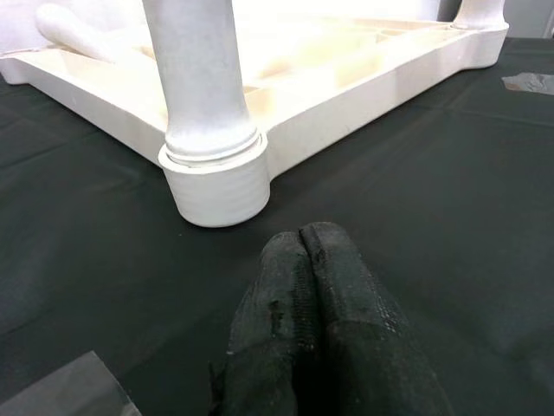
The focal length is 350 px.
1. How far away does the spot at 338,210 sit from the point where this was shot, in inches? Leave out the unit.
7.6
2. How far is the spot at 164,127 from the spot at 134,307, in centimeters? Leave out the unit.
10.0
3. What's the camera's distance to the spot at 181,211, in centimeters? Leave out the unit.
18.7
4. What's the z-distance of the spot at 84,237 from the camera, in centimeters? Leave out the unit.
18.8
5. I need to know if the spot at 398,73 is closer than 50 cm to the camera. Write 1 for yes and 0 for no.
1
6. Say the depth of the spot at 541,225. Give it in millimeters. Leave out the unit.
176
